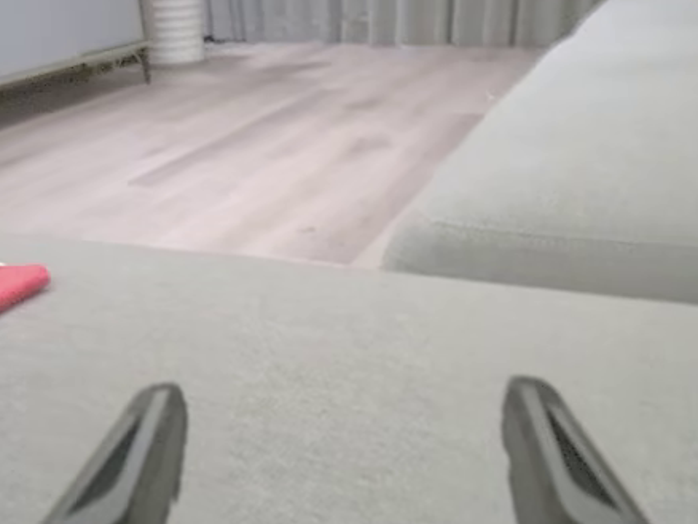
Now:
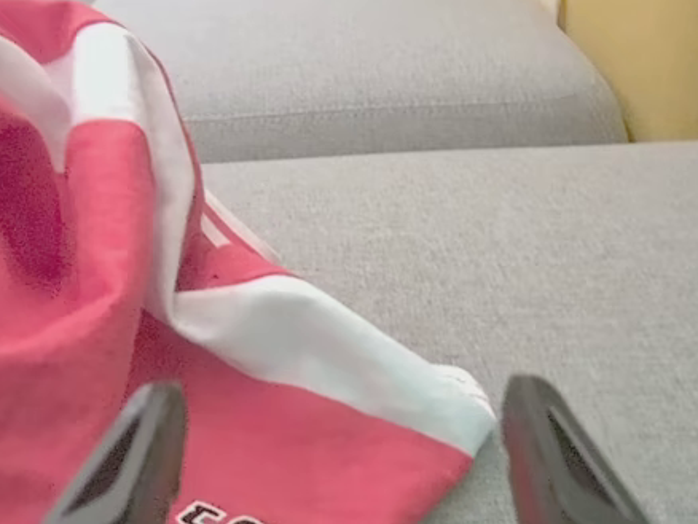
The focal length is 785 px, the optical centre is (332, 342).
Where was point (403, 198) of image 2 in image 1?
out of view
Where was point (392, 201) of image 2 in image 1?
out of view
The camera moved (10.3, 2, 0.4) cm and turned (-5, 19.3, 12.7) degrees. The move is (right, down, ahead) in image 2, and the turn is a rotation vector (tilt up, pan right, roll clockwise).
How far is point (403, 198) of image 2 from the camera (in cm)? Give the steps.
Same point in image 1: out of view, so can't triangulate
Depth by eye ~ 37.0 cm
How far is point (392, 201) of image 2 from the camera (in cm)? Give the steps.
Same point in image 1: out of view, so can't triangulate
Depth by eye ~ 36.7 cm
